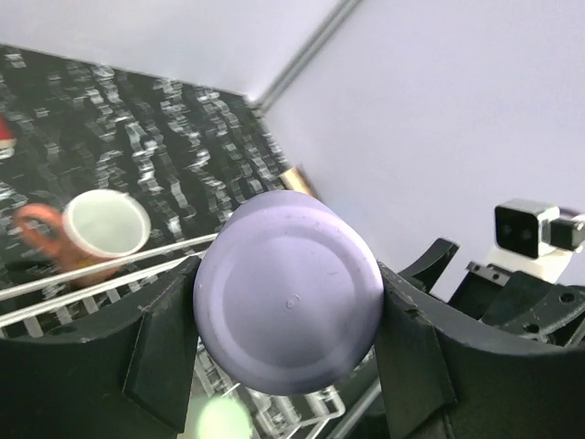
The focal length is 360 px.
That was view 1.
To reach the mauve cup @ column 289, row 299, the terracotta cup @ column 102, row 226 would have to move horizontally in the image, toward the right.
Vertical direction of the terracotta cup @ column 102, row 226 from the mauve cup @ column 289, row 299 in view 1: up
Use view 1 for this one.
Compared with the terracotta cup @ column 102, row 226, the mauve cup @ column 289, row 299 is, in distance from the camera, closer.
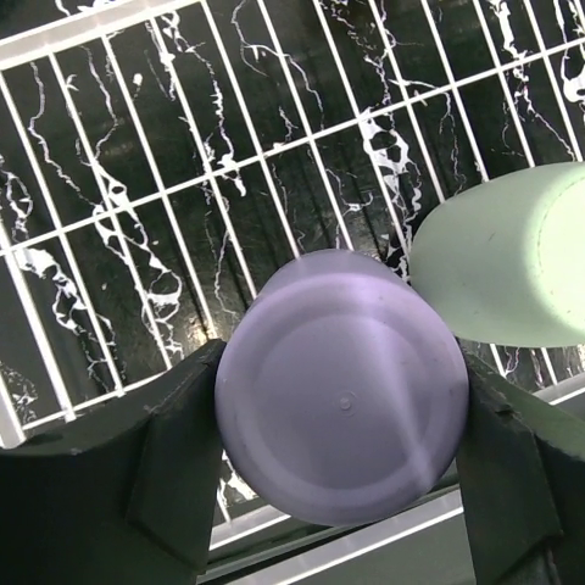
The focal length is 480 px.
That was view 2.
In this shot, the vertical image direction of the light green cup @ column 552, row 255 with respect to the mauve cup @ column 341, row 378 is up.
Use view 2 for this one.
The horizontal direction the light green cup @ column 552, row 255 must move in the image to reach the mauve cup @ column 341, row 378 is left.
